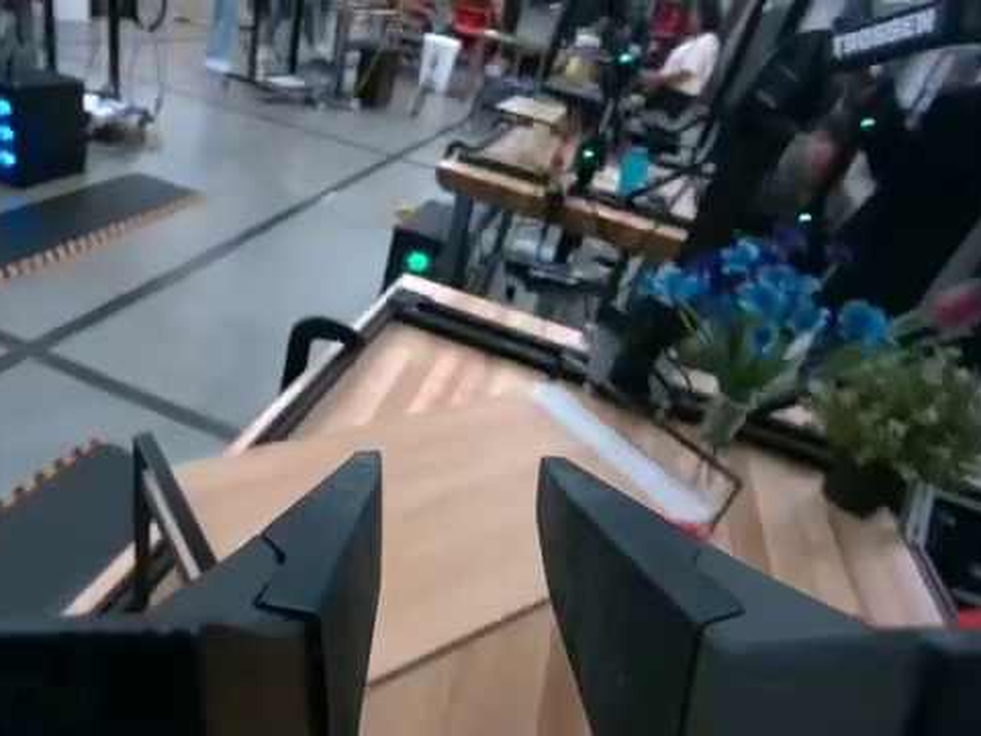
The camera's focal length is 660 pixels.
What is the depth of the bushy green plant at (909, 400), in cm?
78.2
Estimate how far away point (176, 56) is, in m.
5.851
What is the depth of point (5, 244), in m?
2.808
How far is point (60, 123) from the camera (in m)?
3.393
